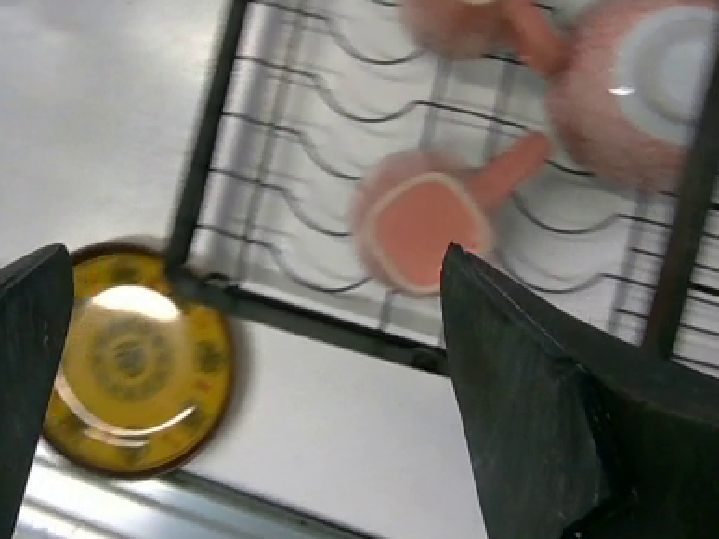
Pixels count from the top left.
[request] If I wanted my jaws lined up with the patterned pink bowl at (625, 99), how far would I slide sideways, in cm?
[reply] Just about 18.0 centimetres to the right.
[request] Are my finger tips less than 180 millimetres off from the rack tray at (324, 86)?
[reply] no
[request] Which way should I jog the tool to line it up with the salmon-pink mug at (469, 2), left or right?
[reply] Going by the photo, right.
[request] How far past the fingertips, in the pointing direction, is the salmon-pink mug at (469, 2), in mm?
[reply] 198 millimetres from the fingertips.
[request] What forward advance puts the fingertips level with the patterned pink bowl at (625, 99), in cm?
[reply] About 18.6 centimetres.
